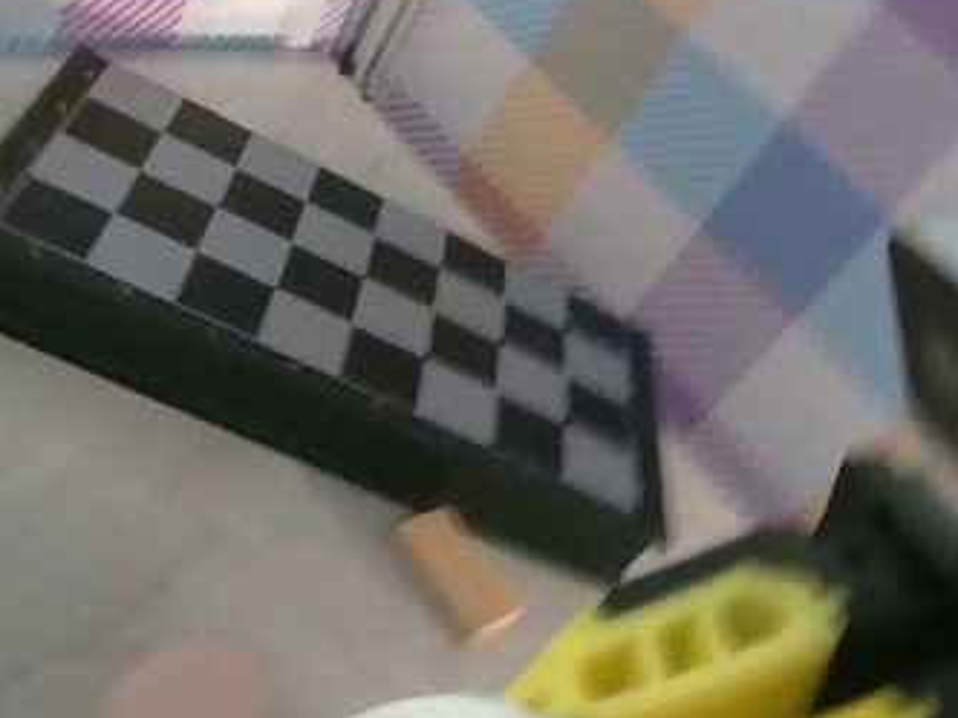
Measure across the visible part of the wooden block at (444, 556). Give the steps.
Physical span ≈ 6.2 cm
Opposite edges: (415, 517), (498, 628)
Span in pixels = √((498 − 415)² + (628 − 517)²) = 139 px
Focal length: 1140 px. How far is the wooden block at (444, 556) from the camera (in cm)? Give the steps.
Distance from the camera = focal length × physical span / span in pixels = 1140 × 6.2 / 139 = 50.8 cm
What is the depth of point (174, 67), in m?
0.711
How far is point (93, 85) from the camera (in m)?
0.570
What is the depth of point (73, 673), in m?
0.395
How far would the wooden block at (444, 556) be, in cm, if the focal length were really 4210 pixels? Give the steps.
Distance from the camera = focal length × physical span / span in pixels = 4210 × 6.2 / 139 = 187.8 cm
